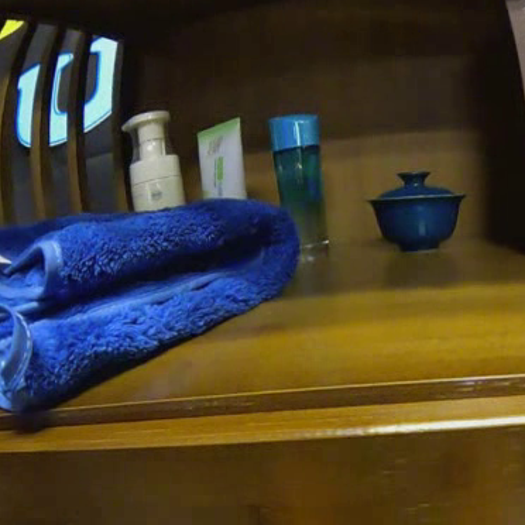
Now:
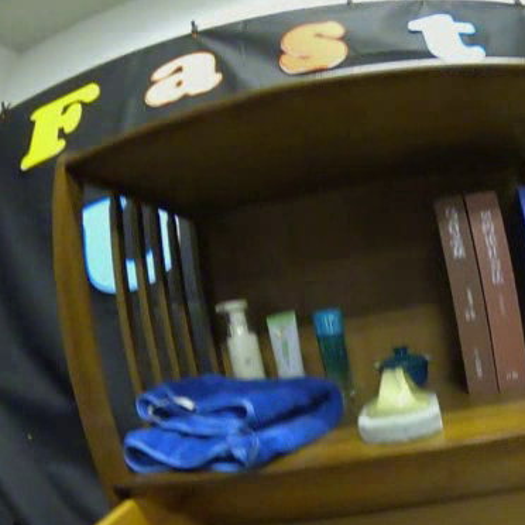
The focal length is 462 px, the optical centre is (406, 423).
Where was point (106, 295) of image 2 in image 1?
[25, 150]
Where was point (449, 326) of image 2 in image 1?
[490, 165]
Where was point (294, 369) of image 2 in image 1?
[229, 203]
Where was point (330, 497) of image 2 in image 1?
hidden
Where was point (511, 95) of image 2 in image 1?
out of view
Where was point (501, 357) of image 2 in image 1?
out of view
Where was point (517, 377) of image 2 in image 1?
out of view
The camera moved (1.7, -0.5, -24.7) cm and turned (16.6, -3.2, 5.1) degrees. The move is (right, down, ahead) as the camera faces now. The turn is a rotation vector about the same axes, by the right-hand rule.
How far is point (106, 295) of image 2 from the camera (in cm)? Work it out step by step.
Same point in image 1: (25, 150)
Lens distortion: too large to triangulate
Estimated depth: about 91.6 cm
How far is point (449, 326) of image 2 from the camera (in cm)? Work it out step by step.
Same point in image 1: (490, 165)
Lens distortion: too large to triangulate
Estimated depth: about 68.1 cm
